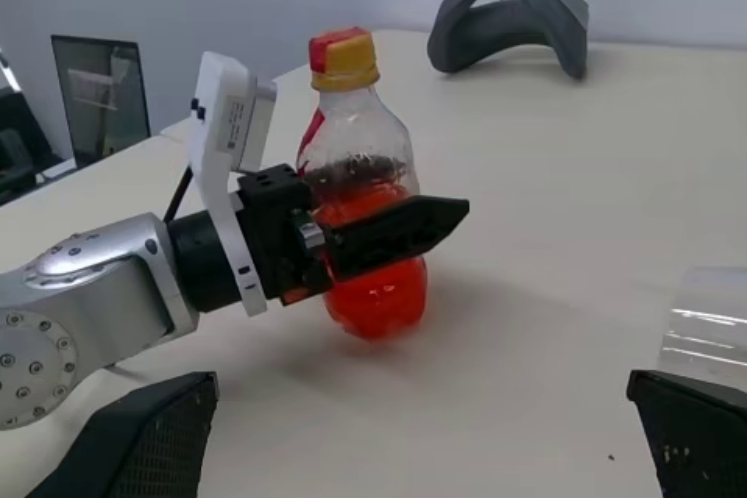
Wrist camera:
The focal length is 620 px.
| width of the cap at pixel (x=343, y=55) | 29 mm |
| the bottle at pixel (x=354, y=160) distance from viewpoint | 291 mm |
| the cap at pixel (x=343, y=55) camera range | 270 mm |
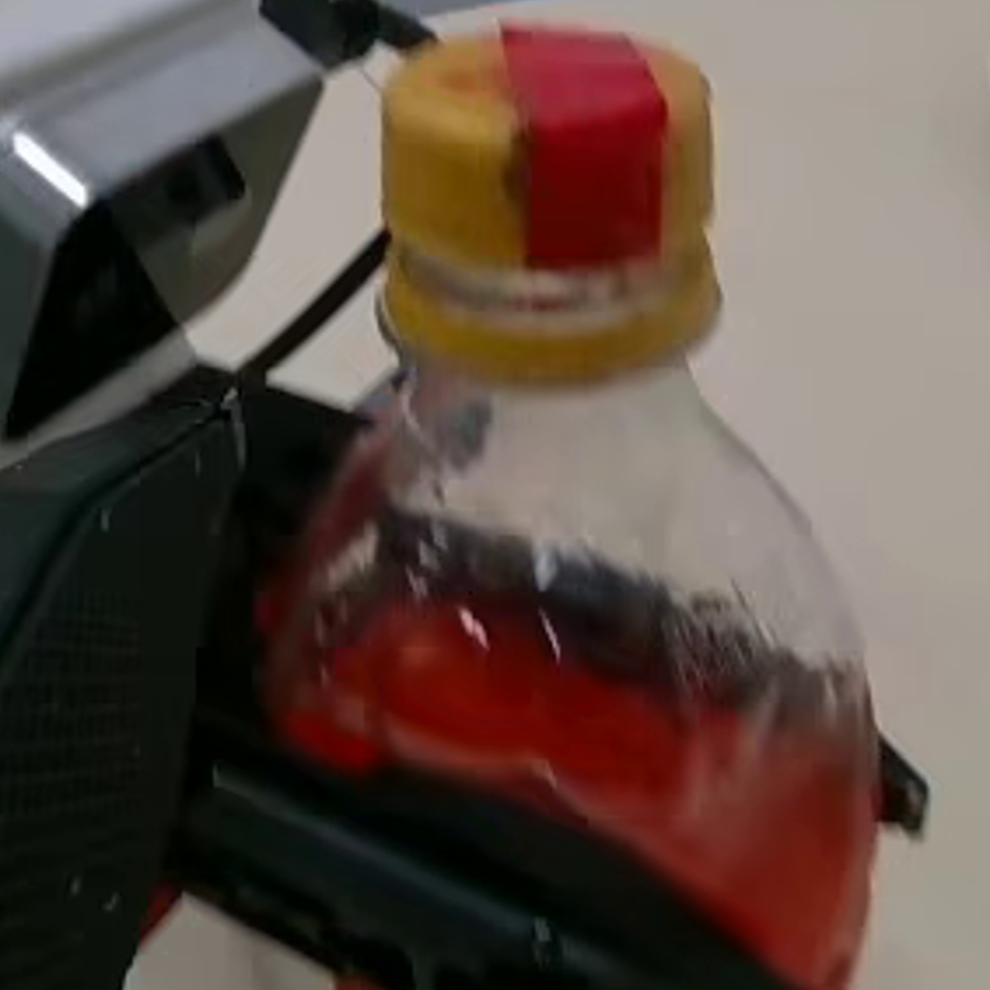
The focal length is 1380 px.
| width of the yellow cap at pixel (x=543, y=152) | 26 mm |
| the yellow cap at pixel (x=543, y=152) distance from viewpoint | 102 mm |
